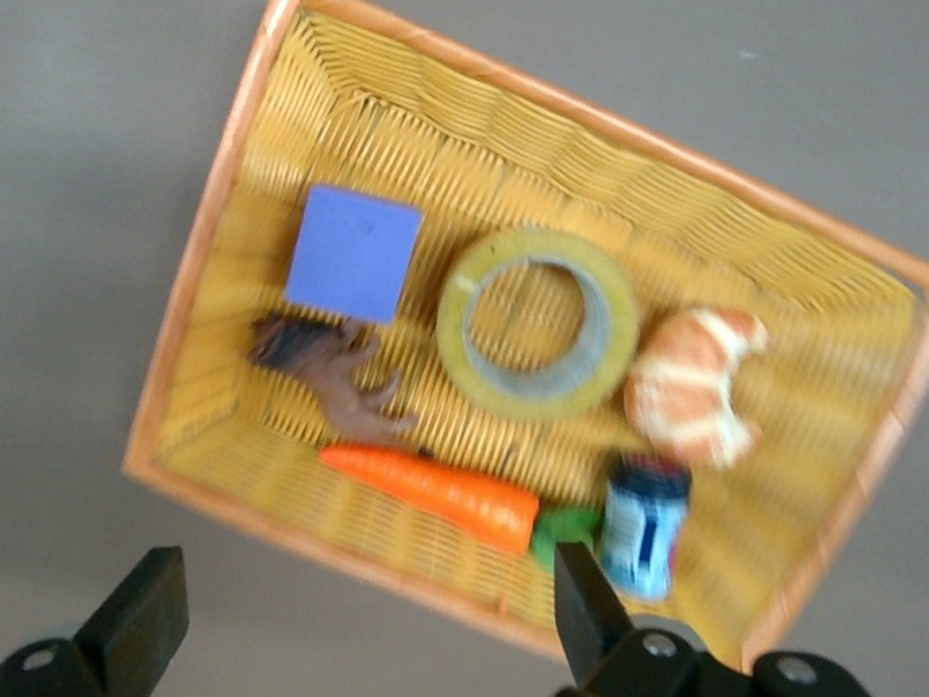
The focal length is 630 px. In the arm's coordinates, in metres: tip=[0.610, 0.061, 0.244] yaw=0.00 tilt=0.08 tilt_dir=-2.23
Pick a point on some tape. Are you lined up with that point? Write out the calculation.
Tape: pixel (559, 390)
Going straight down, the gripper lands at: (411, 350)
Gap right in the picture: about 0.086 m
Gap up in the picture: about -0.015 m
Picture right, in the arm's axes = (cos(yaw), sin(yaw)) = (cos(0.00), sin(0.00)) = (1.000, 0.000)
Picture up, in the arm's axes = (-sin(yaw), cos(yaw)) = (0.000, 1.000)
Move = gap right * picture right + gap up * picture up = 0.086 * (1.000, 0.000) + (-0.015) * (0.000, 1.000) = (0.086, -0.015) m
New position = tip + move = (0.610, 0.061) + (0.086, -0.015) = (0.696, 0.046) m
Distance to move = sqrt(0.086^2 + (-0.015)^2) = 0.087 m
Lined up (within 0.02 m)? 0.087 >= 0.02, so no
